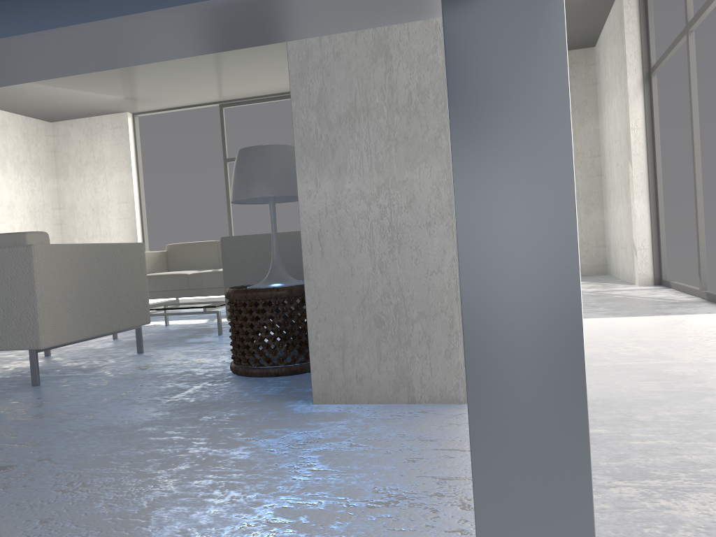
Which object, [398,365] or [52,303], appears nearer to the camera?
[398,365]

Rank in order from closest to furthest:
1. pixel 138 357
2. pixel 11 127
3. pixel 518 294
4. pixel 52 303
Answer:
pixel 518 294 < pixel 52 303 < pixel 138 357 < pixel 11 127

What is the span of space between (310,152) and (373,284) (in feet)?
1.49

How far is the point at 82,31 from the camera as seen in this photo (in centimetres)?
61

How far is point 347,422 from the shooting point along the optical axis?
1.73 metres

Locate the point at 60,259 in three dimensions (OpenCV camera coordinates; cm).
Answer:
(-130, -4, 270)

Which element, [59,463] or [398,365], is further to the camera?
[398,365]

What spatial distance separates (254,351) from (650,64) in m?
4.27

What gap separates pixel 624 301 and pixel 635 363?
6.96 ft

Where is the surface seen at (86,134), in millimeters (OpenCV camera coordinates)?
(-3681, -1815, 8403)

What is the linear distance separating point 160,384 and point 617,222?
4.96m

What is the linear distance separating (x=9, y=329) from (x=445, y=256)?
1.91 m

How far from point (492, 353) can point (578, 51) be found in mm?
7146

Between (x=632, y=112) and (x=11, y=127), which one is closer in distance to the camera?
(x=632, y=112)

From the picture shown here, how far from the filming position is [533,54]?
0.53m

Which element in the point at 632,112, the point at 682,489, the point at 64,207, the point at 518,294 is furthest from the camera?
the point at 64,207

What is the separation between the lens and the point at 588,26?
20.1ft

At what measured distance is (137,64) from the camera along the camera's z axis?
0.73m

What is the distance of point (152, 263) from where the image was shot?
5.96 meters

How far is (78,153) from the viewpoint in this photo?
8.45 meters

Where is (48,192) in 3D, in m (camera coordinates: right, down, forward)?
(-4.20, -1.03, 8.41)

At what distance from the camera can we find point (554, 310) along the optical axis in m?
0.53

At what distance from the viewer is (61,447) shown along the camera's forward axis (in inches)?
66.3
